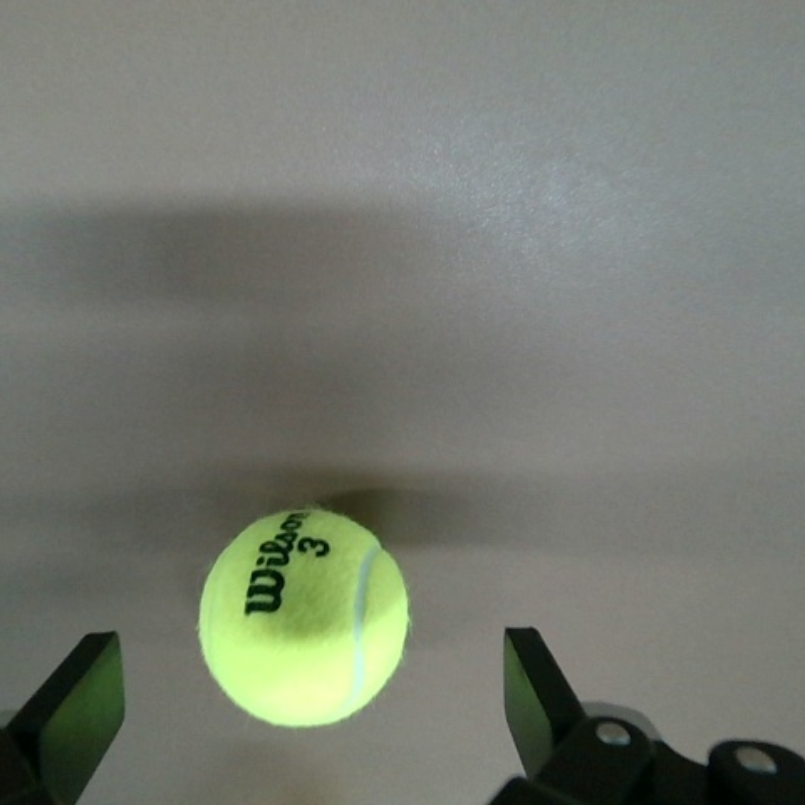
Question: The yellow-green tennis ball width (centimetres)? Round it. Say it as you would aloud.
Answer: Seven centimetres

